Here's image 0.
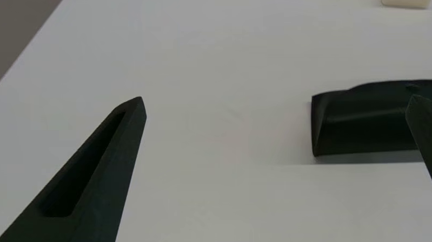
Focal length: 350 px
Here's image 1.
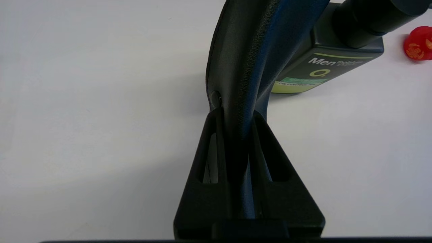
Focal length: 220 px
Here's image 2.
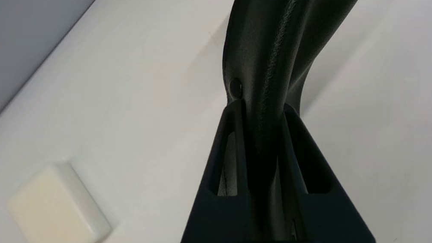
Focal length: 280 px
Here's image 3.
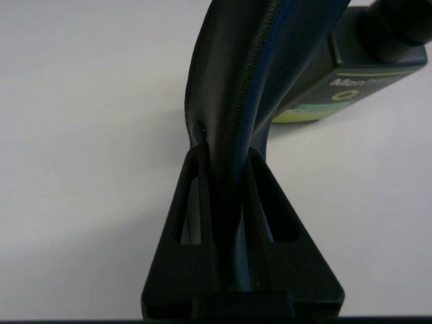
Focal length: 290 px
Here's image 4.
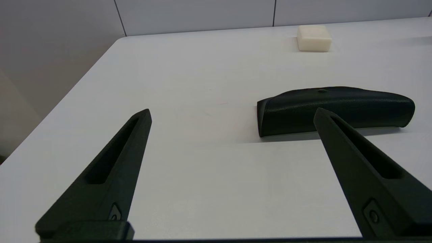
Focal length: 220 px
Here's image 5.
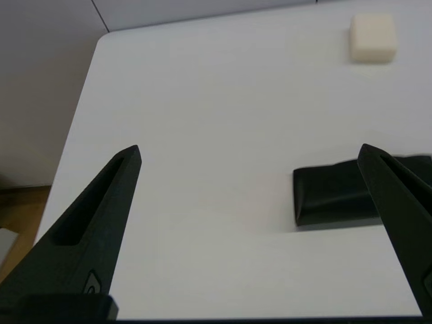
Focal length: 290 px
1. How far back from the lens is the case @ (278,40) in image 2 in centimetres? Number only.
8.2
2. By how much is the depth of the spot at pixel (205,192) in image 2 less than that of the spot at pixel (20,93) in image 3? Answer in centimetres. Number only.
13.0
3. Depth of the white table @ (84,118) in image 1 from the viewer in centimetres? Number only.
19.5
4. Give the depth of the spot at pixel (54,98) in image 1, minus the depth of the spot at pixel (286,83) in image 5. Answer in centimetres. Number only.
-24.3
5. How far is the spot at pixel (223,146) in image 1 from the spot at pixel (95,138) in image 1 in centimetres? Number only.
15.5
